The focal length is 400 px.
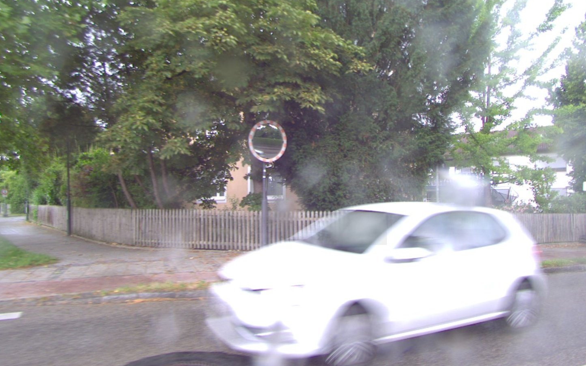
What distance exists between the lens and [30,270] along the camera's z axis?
7.10 metres

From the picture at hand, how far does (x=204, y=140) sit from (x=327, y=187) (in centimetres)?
418

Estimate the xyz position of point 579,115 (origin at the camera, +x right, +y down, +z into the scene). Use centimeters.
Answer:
(1503, -340, 2158)

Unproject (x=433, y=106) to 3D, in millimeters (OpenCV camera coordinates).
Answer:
(3429, -1796, 9914)

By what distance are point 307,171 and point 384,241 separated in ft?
20.2

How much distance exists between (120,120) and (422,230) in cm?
631

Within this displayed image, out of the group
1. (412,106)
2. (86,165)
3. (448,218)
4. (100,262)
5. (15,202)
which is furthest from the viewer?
(15,202)

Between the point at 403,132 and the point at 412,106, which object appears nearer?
the point at 412,106

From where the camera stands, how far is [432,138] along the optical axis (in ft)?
34.7

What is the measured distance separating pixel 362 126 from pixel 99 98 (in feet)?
20.3

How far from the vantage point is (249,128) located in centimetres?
956

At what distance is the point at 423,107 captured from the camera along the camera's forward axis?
32.0 ft

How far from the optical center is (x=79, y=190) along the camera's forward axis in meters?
15.9

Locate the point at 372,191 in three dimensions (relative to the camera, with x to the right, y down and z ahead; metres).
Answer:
(2.12, 0.24, 10.85)

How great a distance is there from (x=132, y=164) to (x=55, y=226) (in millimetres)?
10372

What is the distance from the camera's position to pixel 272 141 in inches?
386

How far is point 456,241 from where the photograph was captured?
4723mm

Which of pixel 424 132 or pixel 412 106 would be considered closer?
pixel 412 106

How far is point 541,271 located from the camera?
487cm

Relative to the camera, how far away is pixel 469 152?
523 inches

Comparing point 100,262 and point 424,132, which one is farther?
point 424,132

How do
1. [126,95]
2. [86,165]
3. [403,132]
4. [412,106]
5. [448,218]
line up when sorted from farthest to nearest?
1. [86,165]
2. [403,132]
3. [412,106]
4. [126,95]
5. [448,218]

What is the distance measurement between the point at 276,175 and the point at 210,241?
299 centimetres
